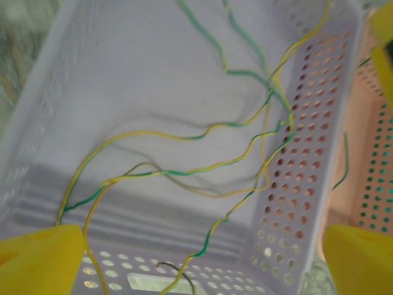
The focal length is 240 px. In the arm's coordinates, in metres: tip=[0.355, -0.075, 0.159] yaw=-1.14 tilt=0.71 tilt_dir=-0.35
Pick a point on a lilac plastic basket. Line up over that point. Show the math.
Lilac plastic basket: at (123, 62)
Where the gripper would land: (119, 192)
Gap right in the picture ≈ 0.001 m
Gap up in the picture ≈ 0.119 m
Picture right, in the arm's axes = (cos(yaw), sin(yaw)) = (cos(-1.14), sin(-1.14)) = (0.418, -0.909)
Picture up, in the arm's axes = (-sin(yaw), cos(yaw)) = (0.909, 0.418)
Move = gap right × picture right + gap up × picture up = 0.001 × (0.418, -0.909) + 0.119 × (0.909, 0.418) = (0.109, 0.049) m
Target = tip + move = (0.355, -0.075) + (0.109, 0.049) = (0.464, -0.026) m
Length of the move = √(0.109² + 0.049²) = 0.120 m
Lined up before moving (within 0.02 m)? 0.120 ≥ 0.02, so no
